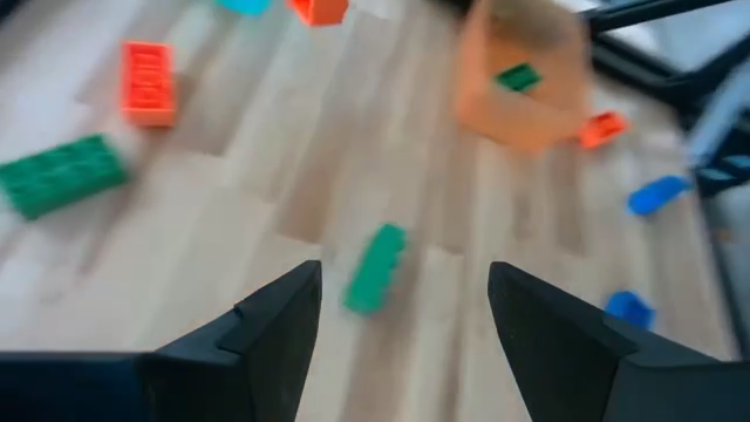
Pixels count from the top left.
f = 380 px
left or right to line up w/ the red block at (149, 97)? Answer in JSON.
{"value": "left"}
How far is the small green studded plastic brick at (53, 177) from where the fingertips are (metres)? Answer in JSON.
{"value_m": 0.254}
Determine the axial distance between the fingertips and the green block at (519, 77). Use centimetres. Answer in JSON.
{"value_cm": 36.8}
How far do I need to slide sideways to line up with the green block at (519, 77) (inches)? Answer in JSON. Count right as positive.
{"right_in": 6.0}
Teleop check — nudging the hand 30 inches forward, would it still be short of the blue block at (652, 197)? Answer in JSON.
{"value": false}
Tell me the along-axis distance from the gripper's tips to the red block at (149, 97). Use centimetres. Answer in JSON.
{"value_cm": 19.8}
